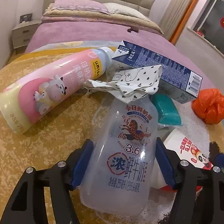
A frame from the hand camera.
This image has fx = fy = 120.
1. Distance of the translucent milk bottle at pixel (123, 152) relative to the orange bag at pixel (213, 105) (centimetres)?
22.1 cm
2. Please tell me the depth of the pink bottle at pixel (47, 88) as seen from the camera. In centimetres, please.
10.1 cm
3. Quick check: how far is the pink bottle at pixel (47, 88) from the spot at (115, 77) (centimetres)?
8.9 cm
4. closest to cam between the spot at (97, 105) and the translucent milk bottle at pixel (123, 152)?
the translucent milk bottle at pixel (123, 152)
